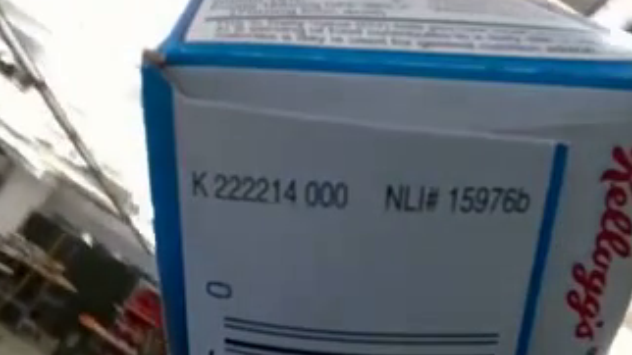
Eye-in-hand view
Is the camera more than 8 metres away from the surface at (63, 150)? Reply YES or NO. NO
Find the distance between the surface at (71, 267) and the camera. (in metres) Around 5.25 metres
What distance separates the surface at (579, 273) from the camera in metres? Around 0.05 metres
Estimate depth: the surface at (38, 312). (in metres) Around 5.19 metres
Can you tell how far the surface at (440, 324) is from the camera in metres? Around 0.05 metres
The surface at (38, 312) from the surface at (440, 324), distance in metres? Around 5.77 metres
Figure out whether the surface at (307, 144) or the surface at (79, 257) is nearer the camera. The surface at (307, 144)
